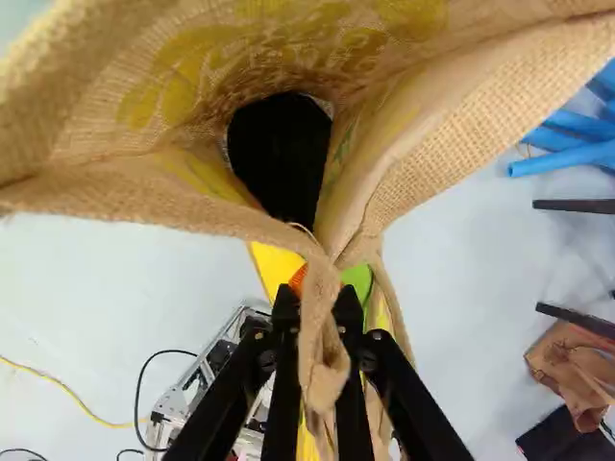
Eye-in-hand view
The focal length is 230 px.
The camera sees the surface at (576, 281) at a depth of 915 mm.
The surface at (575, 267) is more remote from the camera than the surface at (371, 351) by 783 mm.
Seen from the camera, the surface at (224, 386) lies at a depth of 100 mm.
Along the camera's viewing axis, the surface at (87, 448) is 1051 mm out.
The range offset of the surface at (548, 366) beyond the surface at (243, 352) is 789 mm.
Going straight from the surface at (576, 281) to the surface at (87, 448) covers 2339 mm.
